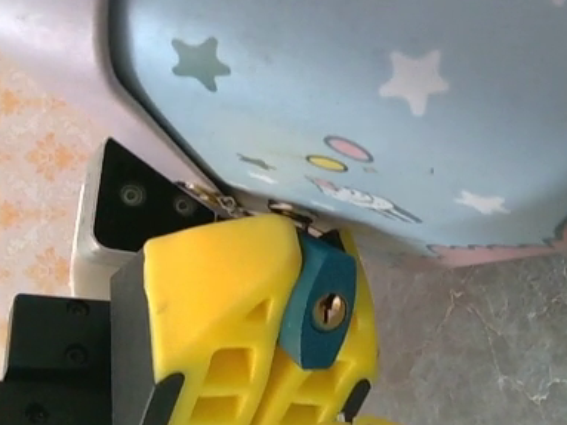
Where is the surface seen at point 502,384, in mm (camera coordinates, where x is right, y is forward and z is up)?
(92, 232, -72)

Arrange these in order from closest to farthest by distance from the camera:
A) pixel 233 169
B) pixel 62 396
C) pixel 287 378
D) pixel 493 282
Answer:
pixel 233 169 → pixel 287 378 → pixel 62 396 → pixel 493 282

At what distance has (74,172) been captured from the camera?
765 millimetres

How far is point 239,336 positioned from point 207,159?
3.7cm

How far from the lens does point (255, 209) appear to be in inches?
5.48

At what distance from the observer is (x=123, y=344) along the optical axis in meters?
0.143

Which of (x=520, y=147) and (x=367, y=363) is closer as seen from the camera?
(x=520, y=147)

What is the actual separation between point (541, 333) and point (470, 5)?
0.179 m

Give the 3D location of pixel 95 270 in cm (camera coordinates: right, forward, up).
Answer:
(-6.2, 20.1, -1.9)

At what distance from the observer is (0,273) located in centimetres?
73.1

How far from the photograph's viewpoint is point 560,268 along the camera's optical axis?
0.194 metres

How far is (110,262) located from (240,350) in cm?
8.9

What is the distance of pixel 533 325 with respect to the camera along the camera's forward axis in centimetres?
21.0

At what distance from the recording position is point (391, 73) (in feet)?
0.205

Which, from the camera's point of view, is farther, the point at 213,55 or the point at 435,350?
the point at 435,350

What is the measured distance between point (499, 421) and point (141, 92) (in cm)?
21.7

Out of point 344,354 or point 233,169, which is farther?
point 344,354

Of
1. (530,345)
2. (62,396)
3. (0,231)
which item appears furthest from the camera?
(0,231)

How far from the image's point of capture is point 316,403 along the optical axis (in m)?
0.135

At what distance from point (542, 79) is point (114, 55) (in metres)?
0.052

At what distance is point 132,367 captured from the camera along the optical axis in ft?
0.435

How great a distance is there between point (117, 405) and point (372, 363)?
60mm

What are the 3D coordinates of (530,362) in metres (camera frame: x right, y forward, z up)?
(0.095, 0.212, -0.058)
